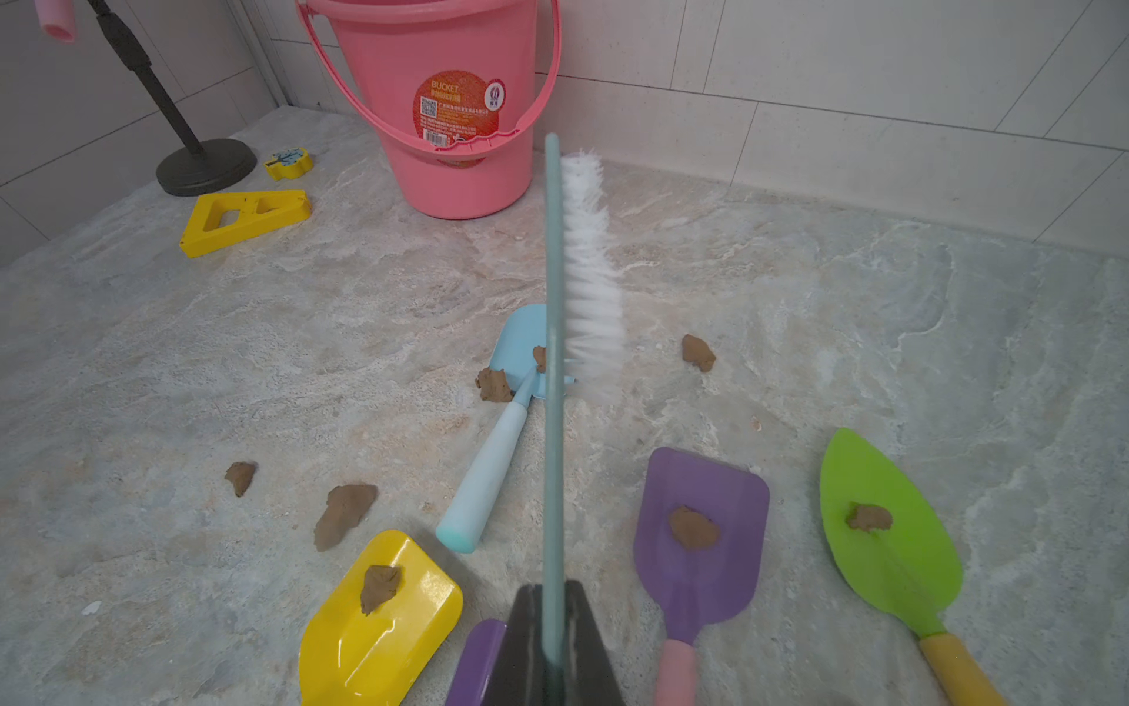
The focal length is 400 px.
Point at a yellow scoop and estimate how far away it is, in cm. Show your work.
Pixel: (362, 658)
Opposite edges: (327, 599), (423, 668)
Size in pixels = sqrt((423 - 327)**2 + (668 - 599)**2) = 118 px
Real size ~ 6.5 cm
Distance from the camera = focal length * real size / size in pixels = 400 * 6.5 / 118 = 22.0 cm
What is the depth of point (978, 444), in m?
0.283
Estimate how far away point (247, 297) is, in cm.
39.6
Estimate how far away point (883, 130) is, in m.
0.416
